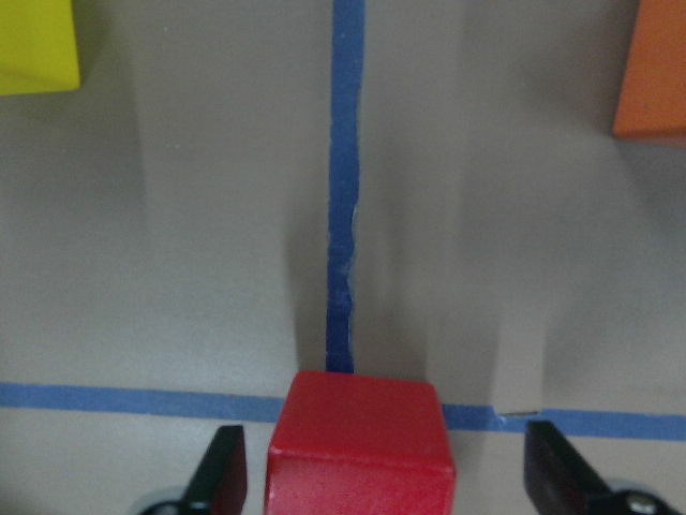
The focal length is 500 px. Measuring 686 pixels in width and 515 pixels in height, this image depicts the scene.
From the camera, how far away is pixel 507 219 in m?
0.16

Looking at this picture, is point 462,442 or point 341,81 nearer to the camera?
point 341,81

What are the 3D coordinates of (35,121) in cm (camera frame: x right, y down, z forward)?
(-10.3, -4.5, 16.5)

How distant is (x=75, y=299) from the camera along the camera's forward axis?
178mm

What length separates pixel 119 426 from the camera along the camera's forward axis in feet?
0.61

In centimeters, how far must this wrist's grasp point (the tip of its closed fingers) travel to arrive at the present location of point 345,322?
3.9

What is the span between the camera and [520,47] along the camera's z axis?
0.497ft

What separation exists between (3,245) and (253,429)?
0.11m

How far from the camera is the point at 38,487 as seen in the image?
0.19 meters

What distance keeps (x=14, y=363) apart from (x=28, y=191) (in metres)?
0.07

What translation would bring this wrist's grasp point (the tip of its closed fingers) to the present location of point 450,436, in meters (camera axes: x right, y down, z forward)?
(0.026, 0.006, 0.018)

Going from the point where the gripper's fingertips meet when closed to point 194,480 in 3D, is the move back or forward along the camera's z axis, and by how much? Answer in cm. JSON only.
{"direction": "back", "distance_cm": 4.3}

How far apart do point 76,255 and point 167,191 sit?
1.62 inches

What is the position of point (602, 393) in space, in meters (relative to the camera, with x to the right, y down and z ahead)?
(0.089, 0.047, 0.171)

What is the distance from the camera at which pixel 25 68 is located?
0.13 metres

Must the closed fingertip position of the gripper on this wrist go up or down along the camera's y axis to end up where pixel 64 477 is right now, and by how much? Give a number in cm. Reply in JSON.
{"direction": "down", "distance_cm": 2.8}

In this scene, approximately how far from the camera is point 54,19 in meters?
0.14

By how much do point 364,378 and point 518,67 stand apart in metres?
0.11

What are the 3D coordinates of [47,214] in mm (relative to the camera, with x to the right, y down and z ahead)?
(-103, -15, 172)

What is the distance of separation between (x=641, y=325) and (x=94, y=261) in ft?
0.61

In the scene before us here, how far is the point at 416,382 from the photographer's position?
17.4 centimetres

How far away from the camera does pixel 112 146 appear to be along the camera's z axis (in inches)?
6.52

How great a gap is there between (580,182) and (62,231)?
174 millimetres
